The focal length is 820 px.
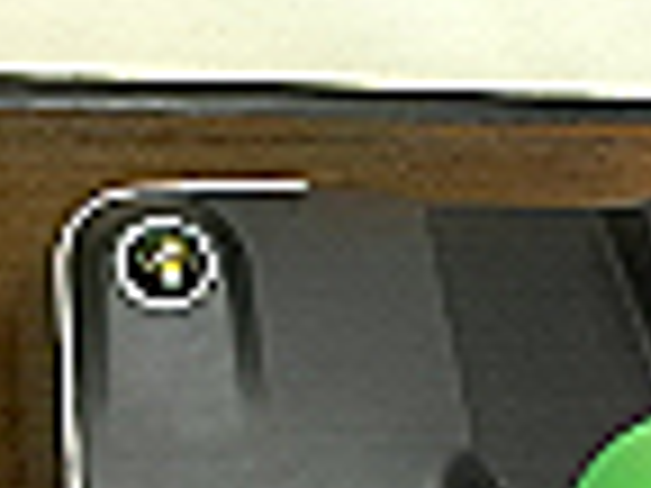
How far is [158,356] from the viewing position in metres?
0.474

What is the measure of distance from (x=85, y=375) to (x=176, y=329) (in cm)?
5.3

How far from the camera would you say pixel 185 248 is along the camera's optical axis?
49.3 centimetres

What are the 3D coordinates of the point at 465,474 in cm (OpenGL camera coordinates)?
(8.3, -13.7, -47.2)

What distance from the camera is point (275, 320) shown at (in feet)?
1.630

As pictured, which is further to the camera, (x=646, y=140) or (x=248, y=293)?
(x=646, y=140)

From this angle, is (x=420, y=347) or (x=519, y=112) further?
(x=519, y=112)

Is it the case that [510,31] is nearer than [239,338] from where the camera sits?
No

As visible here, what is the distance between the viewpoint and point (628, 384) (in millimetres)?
581

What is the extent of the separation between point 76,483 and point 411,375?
0.634 ft

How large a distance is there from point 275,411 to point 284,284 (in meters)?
0.079

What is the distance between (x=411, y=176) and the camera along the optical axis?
835mm

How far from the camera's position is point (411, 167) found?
2.757 ft

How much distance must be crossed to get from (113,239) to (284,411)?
5.40 inches

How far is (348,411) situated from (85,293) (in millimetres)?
159

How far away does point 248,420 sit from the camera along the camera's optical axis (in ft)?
1.536

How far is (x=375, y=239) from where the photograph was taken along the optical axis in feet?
1.759

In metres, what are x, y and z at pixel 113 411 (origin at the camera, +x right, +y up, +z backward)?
(-0.112, -0.090, -0.457)

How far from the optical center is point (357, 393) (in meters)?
0.486

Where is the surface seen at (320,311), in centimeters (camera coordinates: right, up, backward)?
(-0.2, -4.2, -50.6)

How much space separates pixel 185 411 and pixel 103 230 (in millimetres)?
113
